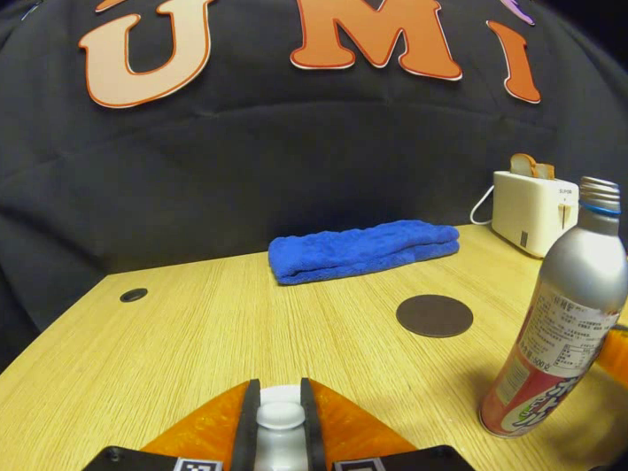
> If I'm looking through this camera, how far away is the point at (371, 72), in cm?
Approximately 44.4 cm.
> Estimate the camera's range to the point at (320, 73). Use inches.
It's 17.7 in away.
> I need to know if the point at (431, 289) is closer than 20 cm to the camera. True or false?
False
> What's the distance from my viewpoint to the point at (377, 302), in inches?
About 14.0 in from the camera.
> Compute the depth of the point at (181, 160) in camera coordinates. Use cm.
It's roughly 46.8 cm from the lens.
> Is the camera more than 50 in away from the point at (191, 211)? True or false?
False
